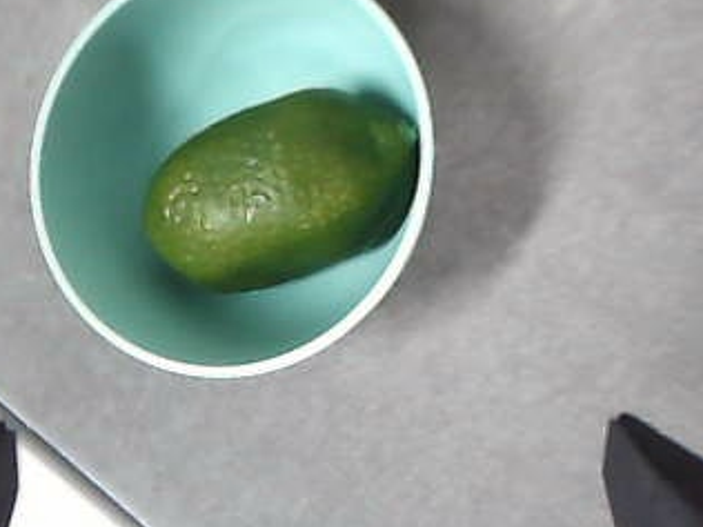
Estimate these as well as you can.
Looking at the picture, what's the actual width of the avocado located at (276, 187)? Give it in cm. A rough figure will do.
Just about 5 centimetres.
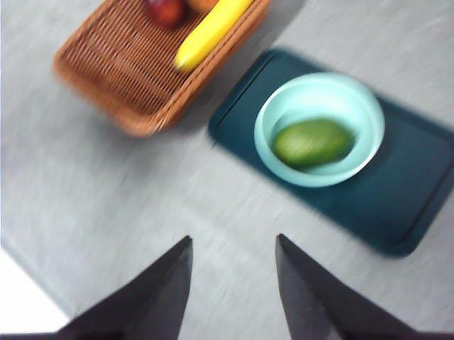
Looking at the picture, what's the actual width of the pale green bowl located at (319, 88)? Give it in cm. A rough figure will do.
Just about 13 centimetres.
